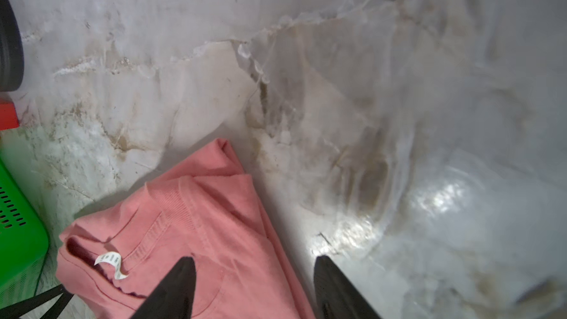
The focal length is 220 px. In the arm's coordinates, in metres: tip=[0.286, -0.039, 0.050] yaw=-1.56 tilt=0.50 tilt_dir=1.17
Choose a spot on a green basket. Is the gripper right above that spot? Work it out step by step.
Green basket: pixel (1, 243)
Going straight down, the gripper lands at: (285, 220)
Gap right in the picture ≈ -0.338 m
Gap up in the picture ≈ -0.106 m
Picture right, in the arm's axes = (cos(yaw), sin(yaw)) = (cos(-1.56), sin(-1.56)) = (0.011, -1.000)
Picture up, in the arm's axes = (-sin(yaw), cos(yaw)) = (1.000, 0.011)
Move = gap right × picture right + gap up × picture up = -0.338 × (0.011, -1.000) + (-0.106) × (1.000, 0.011) = (-0.110, 0.337) m
Goal = tip + move = (0.286, -0.039) + (-0.110, 0.337) = (0.176, 0.298) m
Distance to move = √((-0.110)² + 0.337²) = 0.354 m
Lined up (within 0.02 m)? 0.354 ≥ 0.02, so no
